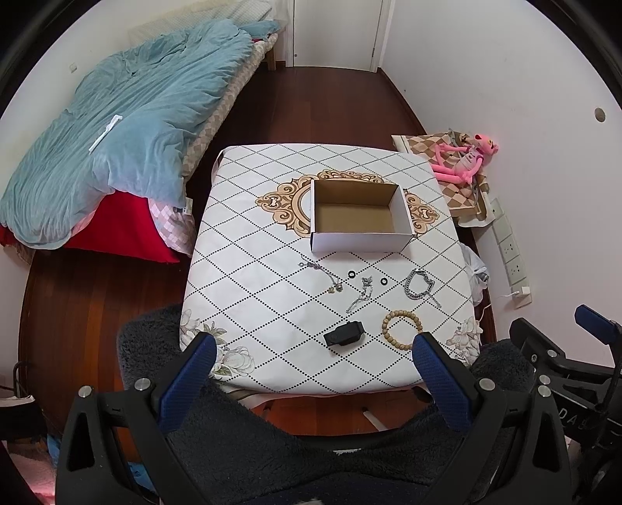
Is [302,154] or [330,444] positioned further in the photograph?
[302,154]

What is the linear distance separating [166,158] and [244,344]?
43.9cm

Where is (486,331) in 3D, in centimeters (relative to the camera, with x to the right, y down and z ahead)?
(72.4, 28.2, 77.1)

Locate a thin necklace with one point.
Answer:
(317, 266)

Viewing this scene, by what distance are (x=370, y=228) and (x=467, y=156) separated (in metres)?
0.722

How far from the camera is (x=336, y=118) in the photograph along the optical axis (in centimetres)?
137.3

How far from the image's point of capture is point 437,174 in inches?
33.47

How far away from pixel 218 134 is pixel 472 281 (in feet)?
5.158

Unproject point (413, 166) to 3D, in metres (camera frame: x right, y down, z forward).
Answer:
(0.275, -0.267, 0.568)

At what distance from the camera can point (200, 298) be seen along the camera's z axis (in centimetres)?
39.8

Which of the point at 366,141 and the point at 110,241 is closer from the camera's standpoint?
the point at 110,241

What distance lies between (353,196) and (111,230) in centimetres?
74.1

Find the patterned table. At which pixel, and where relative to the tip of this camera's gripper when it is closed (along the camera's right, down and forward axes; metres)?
[249,272], offset (-0.115, -0.020, 0.293)

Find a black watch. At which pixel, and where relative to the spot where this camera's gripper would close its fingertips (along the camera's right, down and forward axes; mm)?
(344, 334), offset (48, 72, 217)

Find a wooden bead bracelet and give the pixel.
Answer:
(400, 329)

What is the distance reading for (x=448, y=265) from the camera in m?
0.448

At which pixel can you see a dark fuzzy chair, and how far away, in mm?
[272, 439], 279 mm

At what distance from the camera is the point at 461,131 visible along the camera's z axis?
88.8cm

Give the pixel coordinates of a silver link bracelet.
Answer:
[420,284]

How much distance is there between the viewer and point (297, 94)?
1512 millimetres

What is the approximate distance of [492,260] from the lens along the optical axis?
787 mm

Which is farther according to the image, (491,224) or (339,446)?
(491,224)

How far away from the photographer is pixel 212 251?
0.437m
